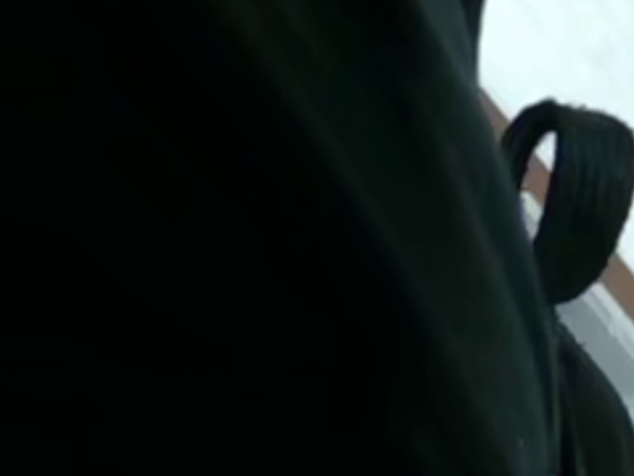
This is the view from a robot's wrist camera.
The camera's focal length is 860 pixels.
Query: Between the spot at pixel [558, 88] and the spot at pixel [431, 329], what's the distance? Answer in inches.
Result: 16.2 in
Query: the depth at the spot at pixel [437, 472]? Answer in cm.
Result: 7.3 cm
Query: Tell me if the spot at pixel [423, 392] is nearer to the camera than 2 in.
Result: No
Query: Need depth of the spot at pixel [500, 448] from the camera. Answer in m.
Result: 0.075 m
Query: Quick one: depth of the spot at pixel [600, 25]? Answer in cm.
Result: 41.6 cm
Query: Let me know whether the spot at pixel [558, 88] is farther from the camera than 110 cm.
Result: No
